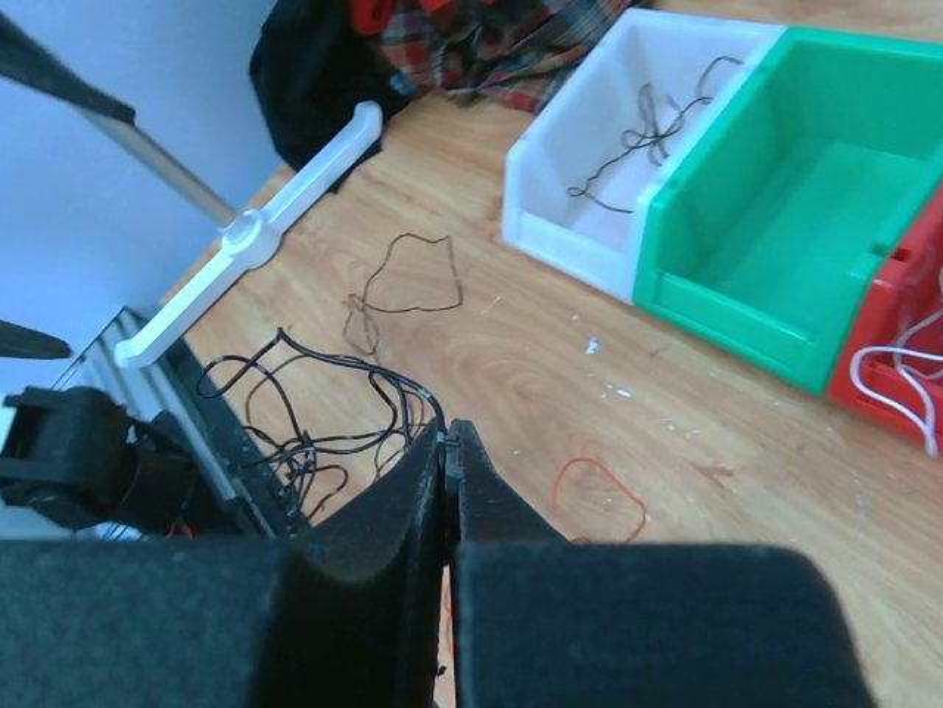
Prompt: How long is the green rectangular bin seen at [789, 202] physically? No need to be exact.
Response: 185 mm

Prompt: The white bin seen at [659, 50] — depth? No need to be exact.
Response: 446 mm

